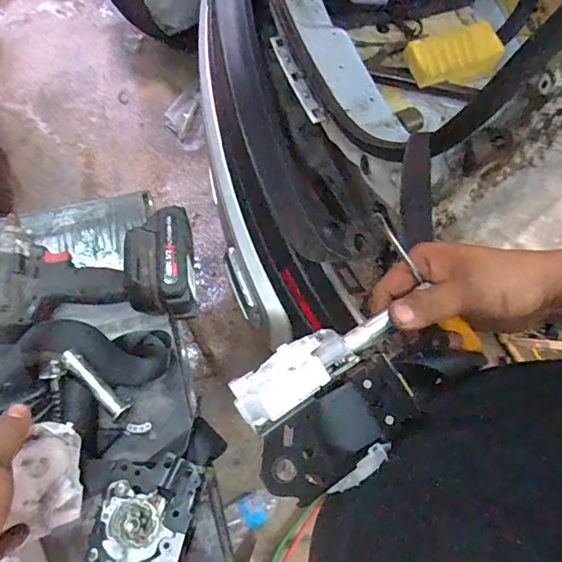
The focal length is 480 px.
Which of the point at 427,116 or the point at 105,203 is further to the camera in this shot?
the point at 427,116

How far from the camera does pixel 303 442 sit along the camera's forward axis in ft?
1.088

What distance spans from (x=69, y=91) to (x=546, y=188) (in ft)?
5.680

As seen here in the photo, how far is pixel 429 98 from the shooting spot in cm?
114.2

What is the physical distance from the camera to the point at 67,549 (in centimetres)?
45.2

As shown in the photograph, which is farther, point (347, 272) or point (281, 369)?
point (347, 272)

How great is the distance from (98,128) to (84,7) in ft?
1.887

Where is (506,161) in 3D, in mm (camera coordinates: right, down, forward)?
(316, -168, 668)

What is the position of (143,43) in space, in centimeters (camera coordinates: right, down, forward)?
(-52.3, -90.4, 180.7)

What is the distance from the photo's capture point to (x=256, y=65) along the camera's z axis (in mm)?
1103

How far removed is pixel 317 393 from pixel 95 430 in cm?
27.6

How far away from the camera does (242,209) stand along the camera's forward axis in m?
1.121

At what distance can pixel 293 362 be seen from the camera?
34.1cm

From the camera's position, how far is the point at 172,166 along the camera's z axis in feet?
5.445

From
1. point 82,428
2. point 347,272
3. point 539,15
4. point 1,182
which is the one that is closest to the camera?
point 82,428

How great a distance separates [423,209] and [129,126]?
1296mm

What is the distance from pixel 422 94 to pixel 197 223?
2.599 ft

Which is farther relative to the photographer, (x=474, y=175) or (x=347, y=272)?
(x=347, y=272)

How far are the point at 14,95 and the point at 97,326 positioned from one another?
1634 mm

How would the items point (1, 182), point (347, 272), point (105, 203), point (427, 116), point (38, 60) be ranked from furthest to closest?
point (38, 60)
point (1, 182)
point (427, 116)
point (347, 272)
point (105, 203)

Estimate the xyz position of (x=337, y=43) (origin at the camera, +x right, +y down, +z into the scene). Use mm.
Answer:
(115, -484, 972)

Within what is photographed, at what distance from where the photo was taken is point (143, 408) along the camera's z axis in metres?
0.507

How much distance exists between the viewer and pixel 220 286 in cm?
150.7
